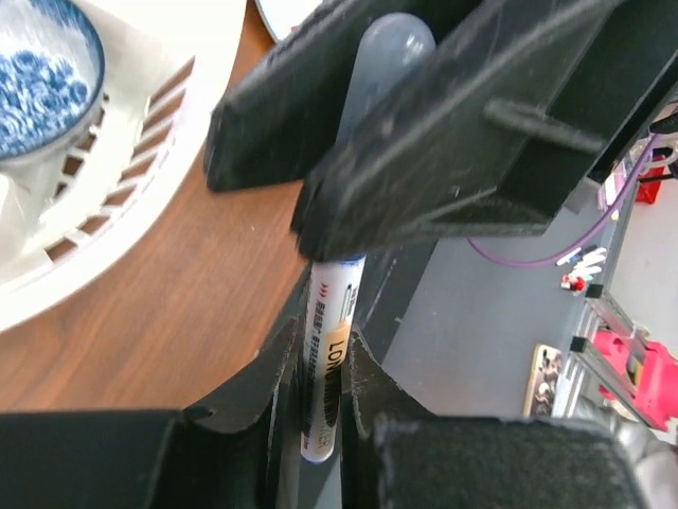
Give me the direct distance from point (428, 366) to point (201, 119). Report lengths in mm. Roughly is fine.
429 mm
When you look at this picture and think about how far things are from the camera, which would you say is nearer, point (459, 200) or the pen at (328, 370)? Answer "not visible" if you can't see it.
Point (459, 200)
Does this frame include the blue-patterned bowl? (yes/no)
Yes
point (616, 49) vs point (157, 213), which is further away
Point (157, 213)
